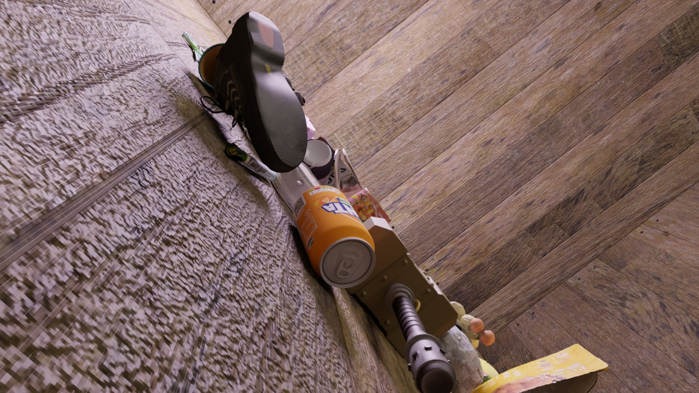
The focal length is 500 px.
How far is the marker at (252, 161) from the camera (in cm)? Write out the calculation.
Opposite edges: (225, 146), (275, 179)
Physical size across the line of sight: about 8.1 cm
Apparent size = sqrt((275 - 225)^2 + (179 - 146)^2) = 60 px
Depth = focal length * physical size / apparent size = 500 * 8.1 / 60 = 67.5 cm
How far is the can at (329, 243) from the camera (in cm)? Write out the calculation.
Opposite edges: (305, 190), (360, 283)
Physical size across the line of sight: about 13.6 cm
Apparent size = sqrt((360 - 305)^2 + (283 - 190)^2) = 108 px
Depth = focal length * physical size / apparent size = 500 * 13.6 / 108 = 63.0 cm
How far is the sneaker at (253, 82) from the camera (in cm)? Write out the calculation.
Opposite edges: (238, 19), (288, 172)
Physical size across the line of sight: about 23.1 cm
Apparent size = sqrt((288 - 238)^2 + (172 - 19)^2) = 161 px
Depth = focal length * physical size / apparent size = 500 * 23.1 / 161 = 71.7 cm
